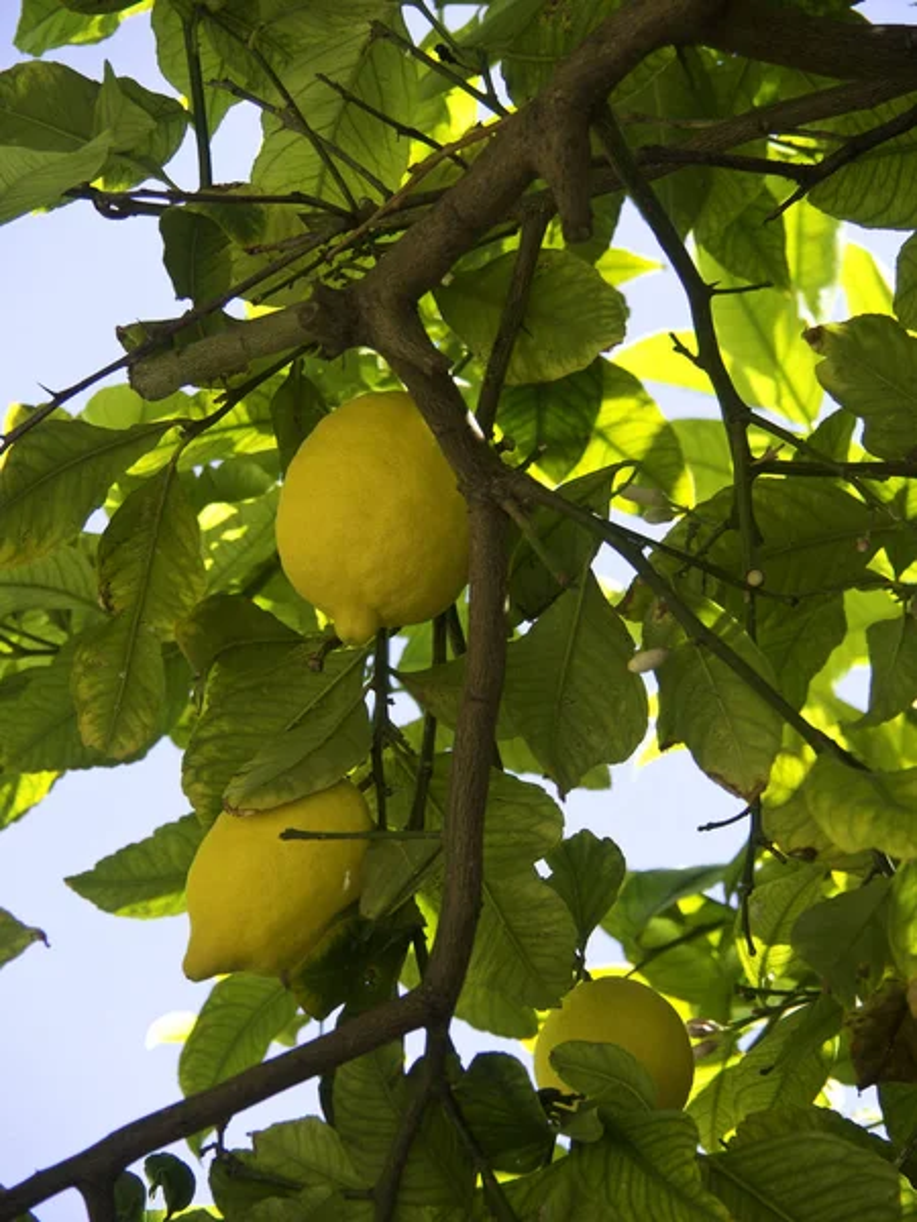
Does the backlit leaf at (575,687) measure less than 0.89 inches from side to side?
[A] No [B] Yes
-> A
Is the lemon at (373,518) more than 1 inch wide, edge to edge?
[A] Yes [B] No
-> A
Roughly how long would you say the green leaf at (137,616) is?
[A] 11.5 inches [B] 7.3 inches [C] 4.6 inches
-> C
